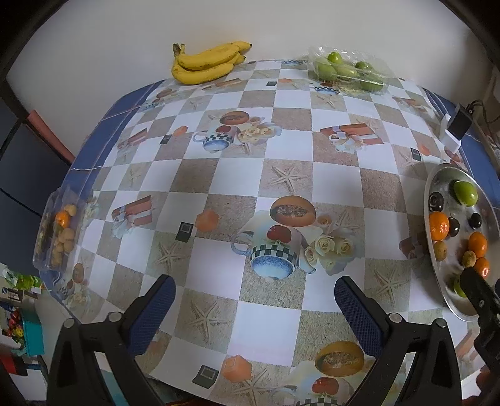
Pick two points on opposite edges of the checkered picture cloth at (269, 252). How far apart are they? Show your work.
True size ≈ 4.9 cm
Edges: (252, 250), (297, 257)
Apparent size = sqrt((297 - 252)^2 + (257 - 250)^2) = 46 px
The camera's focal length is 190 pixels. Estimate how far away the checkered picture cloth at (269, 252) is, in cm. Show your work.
Distance = focal length * true size / apparent size = 190 * 4.9 / 46 = 20.2 cm
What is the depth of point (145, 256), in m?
0.228
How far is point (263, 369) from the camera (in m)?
0.154
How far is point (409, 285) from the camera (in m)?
0.159
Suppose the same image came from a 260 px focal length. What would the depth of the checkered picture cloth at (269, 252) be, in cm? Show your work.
Distance = focal length * true size / apparent size = 260 * 4.9 / 46 = 27.7 cm
